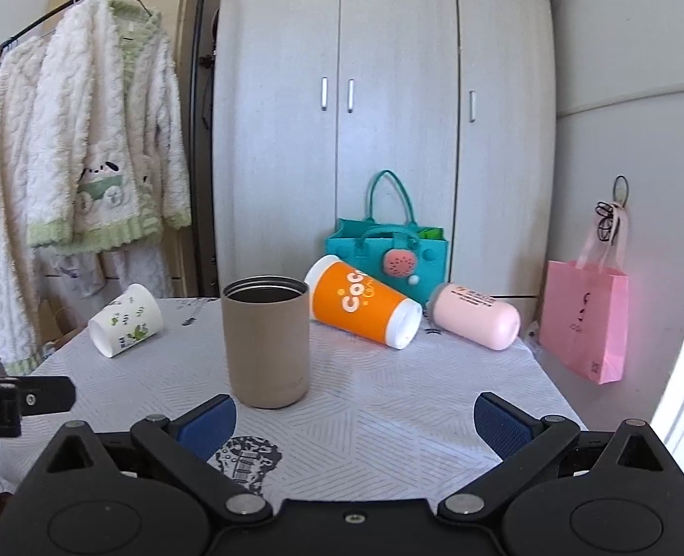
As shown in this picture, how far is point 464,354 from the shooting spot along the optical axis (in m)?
0.42

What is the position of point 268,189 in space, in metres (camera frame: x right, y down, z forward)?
(-0.207, -0.252, 1.018)

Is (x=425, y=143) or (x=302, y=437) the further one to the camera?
(x=425, y=143)

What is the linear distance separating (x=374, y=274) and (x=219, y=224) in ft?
1.59

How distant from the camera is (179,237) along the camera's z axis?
116.1cm

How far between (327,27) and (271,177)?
48.3cm

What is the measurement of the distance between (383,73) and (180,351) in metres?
0.92

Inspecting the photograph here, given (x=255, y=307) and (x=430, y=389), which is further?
(x=430, y=389)

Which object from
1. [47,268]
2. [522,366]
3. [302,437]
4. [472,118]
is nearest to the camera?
[302,437]

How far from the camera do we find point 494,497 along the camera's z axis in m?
0.05

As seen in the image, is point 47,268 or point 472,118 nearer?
point 472,118

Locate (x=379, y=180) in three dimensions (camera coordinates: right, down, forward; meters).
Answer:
(0.104, -0.277, 1.017)

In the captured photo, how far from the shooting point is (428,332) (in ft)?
1.54

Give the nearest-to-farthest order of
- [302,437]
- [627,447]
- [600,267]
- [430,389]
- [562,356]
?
[627,447]
[302,437]
[430,389]
[600,267]
[562,356]

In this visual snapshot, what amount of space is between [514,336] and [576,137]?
90.9 cm

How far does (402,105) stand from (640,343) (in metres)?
0.88

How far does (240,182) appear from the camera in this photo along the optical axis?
1008mm

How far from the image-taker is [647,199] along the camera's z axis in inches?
24.59

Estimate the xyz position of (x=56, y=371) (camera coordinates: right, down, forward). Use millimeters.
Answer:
(-337, 99, 328)

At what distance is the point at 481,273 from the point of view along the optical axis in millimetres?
1127

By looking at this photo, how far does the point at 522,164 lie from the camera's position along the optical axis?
1.03m

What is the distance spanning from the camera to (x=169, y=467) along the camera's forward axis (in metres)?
0.06

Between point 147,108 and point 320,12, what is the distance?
0.55m
